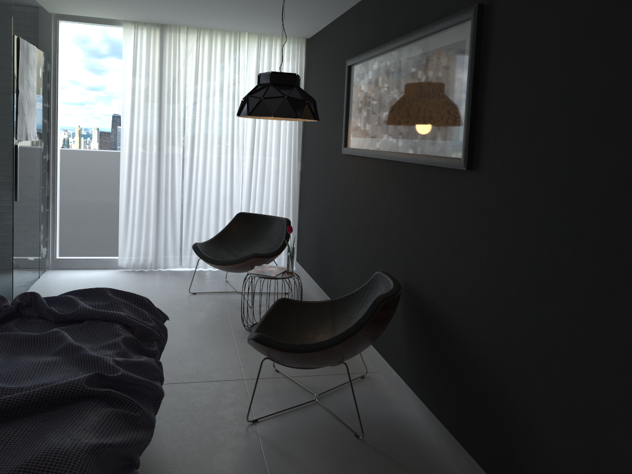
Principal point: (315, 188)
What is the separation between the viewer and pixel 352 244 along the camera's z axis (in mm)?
4068

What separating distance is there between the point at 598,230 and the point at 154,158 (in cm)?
464

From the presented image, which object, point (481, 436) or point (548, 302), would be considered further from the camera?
point (481, 436)

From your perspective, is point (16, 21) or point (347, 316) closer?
point (347, 316)

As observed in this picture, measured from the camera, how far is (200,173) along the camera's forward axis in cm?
568

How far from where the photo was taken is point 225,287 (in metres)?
5.15

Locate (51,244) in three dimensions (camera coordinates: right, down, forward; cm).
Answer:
(-264, 56, 543)

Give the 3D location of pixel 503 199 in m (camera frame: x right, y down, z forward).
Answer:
(0.75, 0.04, 2.19)

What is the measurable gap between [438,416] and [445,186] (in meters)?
1.13

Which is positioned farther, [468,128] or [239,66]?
[239,66]

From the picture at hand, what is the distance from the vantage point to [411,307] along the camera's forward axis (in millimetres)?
3021

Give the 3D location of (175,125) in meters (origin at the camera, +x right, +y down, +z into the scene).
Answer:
(-1.43, -0.64, 5.56)

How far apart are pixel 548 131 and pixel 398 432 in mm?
1680

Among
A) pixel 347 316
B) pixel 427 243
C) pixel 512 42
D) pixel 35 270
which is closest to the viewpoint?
pixel 512 42

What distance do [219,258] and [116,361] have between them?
114 inches

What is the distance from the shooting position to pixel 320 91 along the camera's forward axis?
203 inches

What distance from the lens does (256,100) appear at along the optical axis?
371cm

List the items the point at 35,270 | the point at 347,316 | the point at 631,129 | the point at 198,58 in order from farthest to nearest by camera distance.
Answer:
the point at 198,58, the point at 35,270, the point at 347,316, the point at 631,129

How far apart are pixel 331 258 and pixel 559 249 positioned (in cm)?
288

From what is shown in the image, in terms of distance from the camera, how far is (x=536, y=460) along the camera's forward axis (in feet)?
6.39

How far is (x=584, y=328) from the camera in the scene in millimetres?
1738

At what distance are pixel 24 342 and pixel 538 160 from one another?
7.04ft

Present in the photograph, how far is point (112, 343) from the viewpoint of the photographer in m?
2.22
